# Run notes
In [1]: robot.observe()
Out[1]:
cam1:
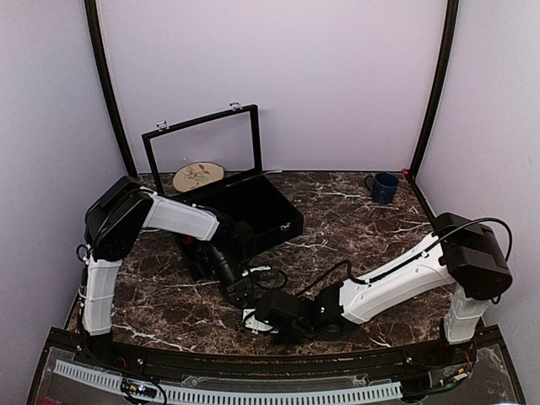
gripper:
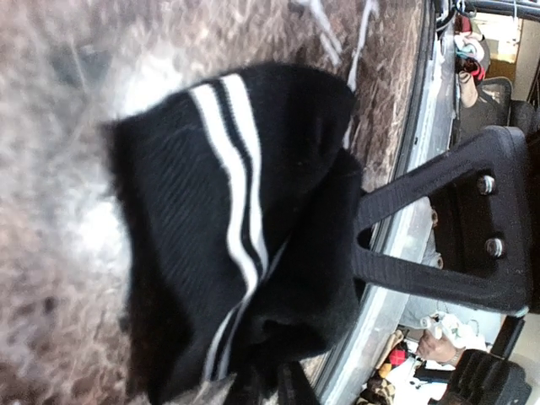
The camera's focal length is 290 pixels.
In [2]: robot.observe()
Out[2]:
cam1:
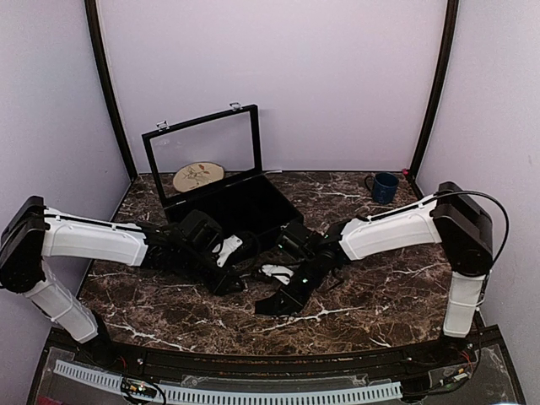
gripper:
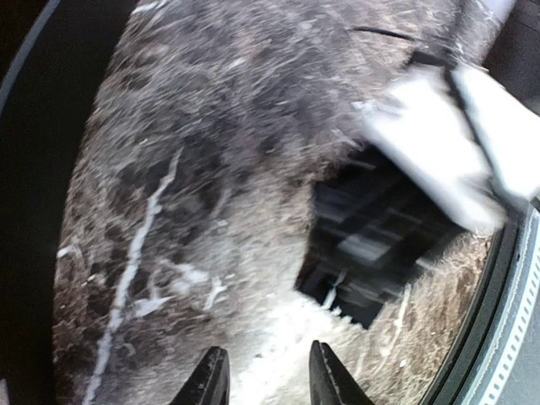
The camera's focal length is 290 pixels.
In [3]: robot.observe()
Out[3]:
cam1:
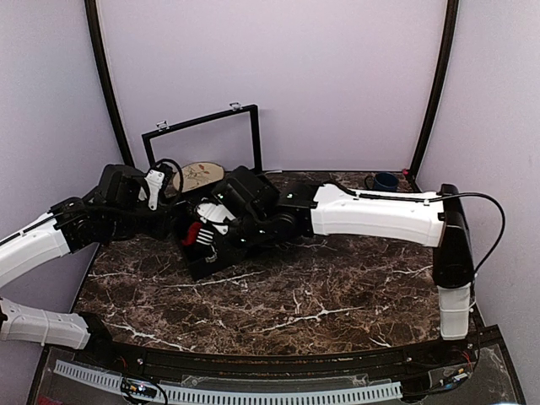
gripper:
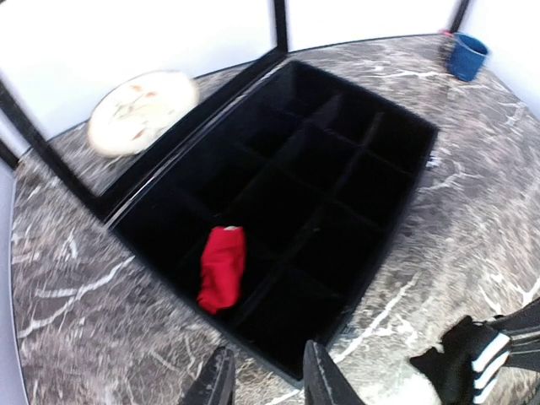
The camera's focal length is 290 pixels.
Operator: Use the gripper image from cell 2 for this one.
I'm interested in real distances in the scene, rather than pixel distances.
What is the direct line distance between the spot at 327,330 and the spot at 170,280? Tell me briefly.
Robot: ~9.4 cm
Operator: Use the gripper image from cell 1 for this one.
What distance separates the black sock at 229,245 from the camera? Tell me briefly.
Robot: About 6.9 cm from the camera.
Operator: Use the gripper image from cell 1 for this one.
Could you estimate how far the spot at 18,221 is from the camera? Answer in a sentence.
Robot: Its depth is about 3.3 cm.
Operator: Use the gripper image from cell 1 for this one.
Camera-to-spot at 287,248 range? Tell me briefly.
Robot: Depth: 8.5 cm.
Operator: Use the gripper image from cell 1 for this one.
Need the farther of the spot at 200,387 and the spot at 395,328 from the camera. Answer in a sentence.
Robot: The more distant is the spot at 395,328.
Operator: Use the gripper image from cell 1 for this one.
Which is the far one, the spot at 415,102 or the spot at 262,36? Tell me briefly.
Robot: Probably the spot at 415,102.
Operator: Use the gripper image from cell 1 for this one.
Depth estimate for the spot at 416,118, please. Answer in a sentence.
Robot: It's roughly 22.3 cm from the lens.
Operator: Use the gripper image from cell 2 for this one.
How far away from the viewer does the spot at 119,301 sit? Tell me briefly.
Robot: 13.3 cm.
